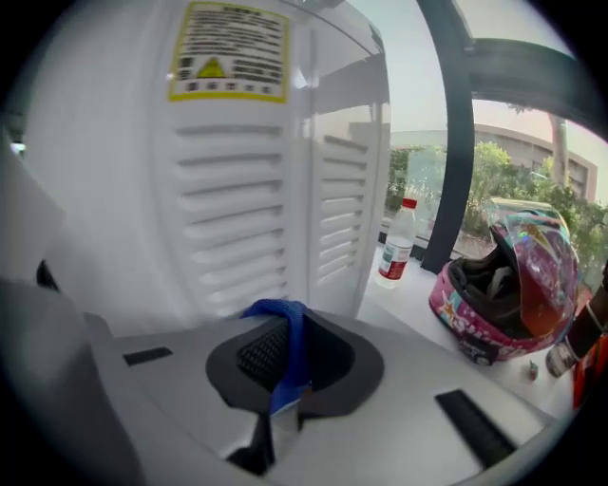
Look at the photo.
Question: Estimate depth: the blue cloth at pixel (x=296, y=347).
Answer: Approximately 8.9 centimeters.

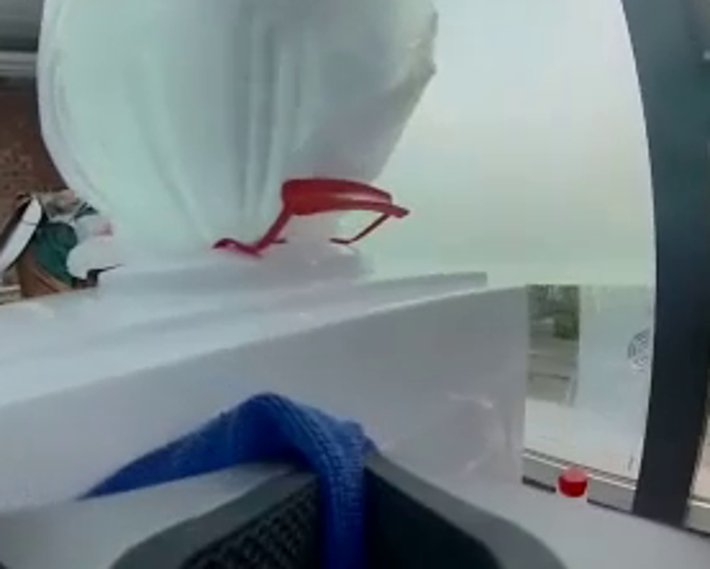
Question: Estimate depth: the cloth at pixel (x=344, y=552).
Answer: Approximately 9.4 centimeters.

